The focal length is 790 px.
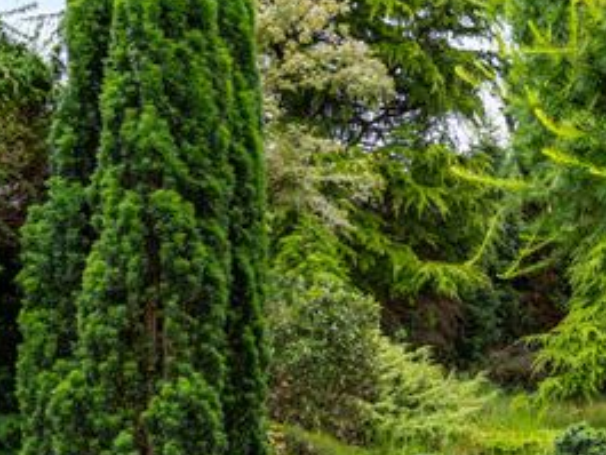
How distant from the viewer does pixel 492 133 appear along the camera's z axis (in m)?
10.9

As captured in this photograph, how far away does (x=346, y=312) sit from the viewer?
706 cm

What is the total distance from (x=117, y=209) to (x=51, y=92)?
124 cm

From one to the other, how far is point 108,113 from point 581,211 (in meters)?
2.83

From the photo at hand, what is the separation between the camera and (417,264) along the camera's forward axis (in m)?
10.9

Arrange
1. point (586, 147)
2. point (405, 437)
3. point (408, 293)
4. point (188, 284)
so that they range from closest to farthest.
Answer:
point (586, 147)
point (188, 284)
point (405, 437)
point (408, 293)

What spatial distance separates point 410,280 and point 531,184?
9338 millimetres

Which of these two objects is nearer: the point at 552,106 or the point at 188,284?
the point at 552,106

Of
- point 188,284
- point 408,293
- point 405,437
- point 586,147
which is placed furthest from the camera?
point 408,293

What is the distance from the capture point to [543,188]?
1683 millimetres

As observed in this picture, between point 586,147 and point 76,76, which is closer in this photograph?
point 586,147

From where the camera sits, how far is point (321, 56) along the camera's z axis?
951 cm

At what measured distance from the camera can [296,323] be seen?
7.02 m

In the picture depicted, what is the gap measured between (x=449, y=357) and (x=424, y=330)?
757mm

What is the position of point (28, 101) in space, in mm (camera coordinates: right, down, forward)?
(-1392, -634, 4868)

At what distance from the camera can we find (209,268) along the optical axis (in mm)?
4024

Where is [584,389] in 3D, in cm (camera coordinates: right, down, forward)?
(333, 192, 887)

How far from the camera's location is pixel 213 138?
4.25m

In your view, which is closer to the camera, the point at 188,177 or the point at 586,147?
the point at 586,147

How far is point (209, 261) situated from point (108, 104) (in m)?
0.85

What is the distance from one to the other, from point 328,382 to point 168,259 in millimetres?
3411

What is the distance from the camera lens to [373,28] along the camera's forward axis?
11.6 meters

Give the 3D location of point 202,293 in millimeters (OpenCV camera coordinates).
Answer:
(-454, 335, 4045)
